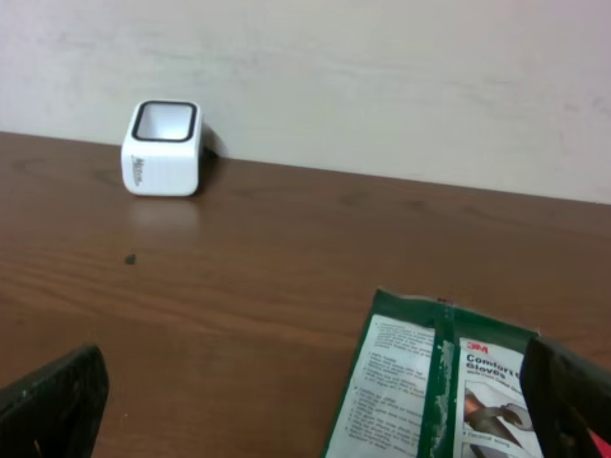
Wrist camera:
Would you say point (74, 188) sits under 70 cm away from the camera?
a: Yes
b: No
a
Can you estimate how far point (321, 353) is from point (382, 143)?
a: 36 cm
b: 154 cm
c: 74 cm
a
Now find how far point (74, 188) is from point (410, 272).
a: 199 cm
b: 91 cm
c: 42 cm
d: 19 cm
c
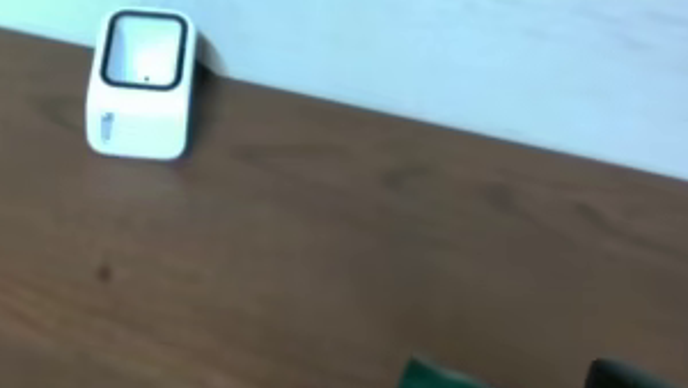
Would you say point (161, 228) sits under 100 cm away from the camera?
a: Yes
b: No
a
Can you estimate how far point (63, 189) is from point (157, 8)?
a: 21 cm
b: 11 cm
a
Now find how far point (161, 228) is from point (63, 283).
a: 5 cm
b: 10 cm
b
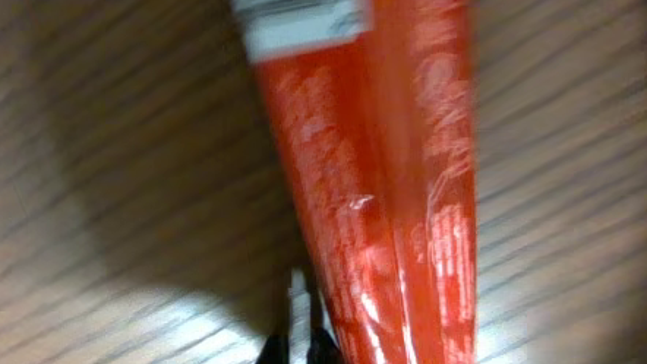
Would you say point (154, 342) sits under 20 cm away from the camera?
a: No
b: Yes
b
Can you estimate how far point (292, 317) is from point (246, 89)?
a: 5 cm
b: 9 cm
a
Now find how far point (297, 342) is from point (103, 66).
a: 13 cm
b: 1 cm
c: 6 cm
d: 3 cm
c
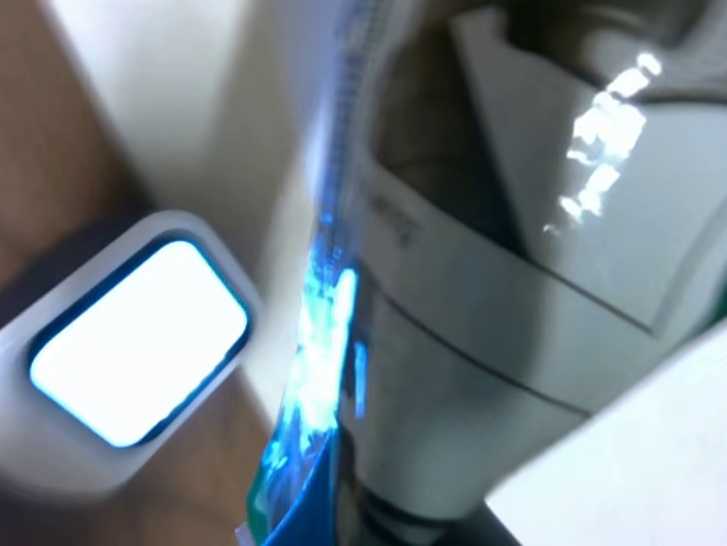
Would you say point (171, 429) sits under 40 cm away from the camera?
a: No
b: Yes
b
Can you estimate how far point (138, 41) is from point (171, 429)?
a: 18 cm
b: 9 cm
a
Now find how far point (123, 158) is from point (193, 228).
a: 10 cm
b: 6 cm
a
